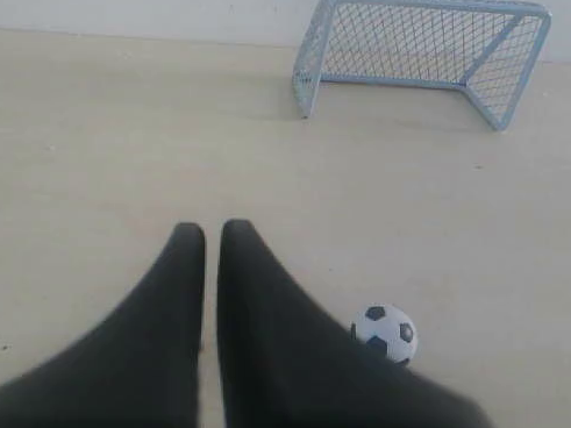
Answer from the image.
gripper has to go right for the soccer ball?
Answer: yes
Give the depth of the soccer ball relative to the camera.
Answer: about 30.5 centimeters
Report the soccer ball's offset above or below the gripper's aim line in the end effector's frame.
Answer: 13.3 centimeters down
